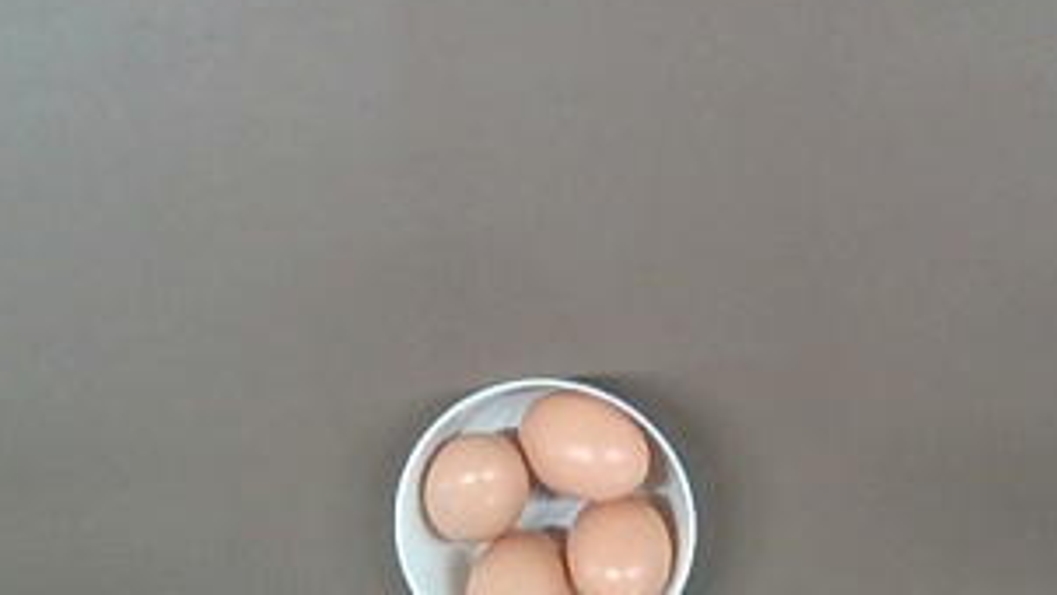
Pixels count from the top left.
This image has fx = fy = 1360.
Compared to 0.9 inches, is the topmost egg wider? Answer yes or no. yes
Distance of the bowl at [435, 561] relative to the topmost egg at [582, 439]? Going straight from the topmost egg at [582, 439] to the bowl at [435, 561] covers 3.2 inches.
